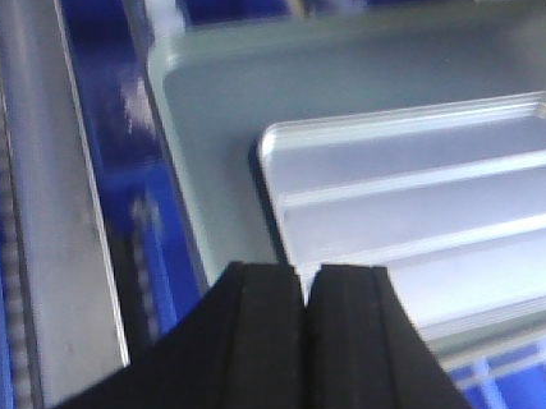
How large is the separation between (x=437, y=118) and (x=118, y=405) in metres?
0.373

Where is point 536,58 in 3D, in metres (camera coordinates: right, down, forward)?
(0.198, -0.110, 0.467)

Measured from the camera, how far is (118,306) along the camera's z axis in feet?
1.004

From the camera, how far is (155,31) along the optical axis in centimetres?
41.8

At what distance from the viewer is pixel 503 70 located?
17.80 inches

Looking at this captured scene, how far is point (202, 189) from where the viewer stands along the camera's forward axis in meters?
0.345

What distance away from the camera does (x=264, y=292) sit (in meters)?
0.100

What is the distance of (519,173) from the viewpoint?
402 mm

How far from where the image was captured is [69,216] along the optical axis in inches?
12.74

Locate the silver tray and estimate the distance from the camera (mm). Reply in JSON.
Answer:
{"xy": [449, 207], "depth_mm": 377}

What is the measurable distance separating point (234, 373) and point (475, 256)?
12.06 inches

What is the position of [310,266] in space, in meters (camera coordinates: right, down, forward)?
(0.020, 0.033, 0.339)

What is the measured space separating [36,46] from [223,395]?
13.86 inches

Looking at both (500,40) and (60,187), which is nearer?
(60,187)

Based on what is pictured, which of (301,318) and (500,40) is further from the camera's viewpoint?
(500,40)

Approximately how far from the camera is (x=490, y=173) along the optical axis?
0.397 m

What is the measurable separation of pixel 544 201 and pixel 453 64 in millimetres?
119

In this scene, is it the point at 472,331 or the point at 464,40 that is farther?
the point at 464,40
